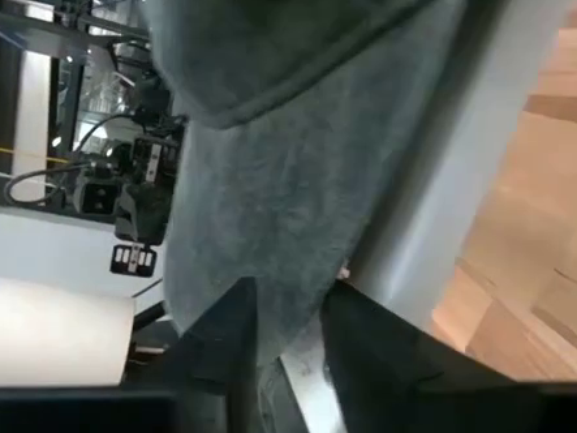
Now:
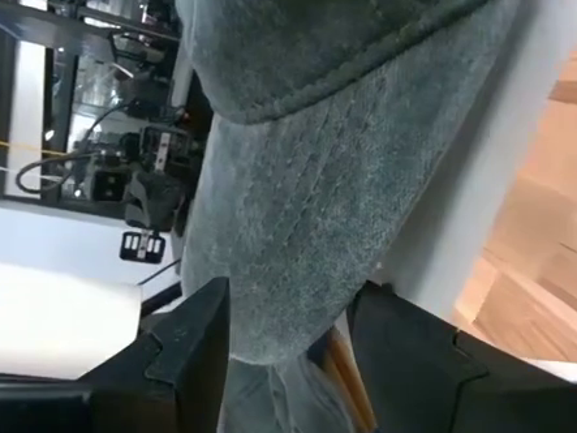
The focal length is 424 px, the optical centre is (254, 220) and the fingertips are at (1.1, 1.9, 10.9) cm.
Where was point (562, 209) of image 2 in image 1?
[554, 233]
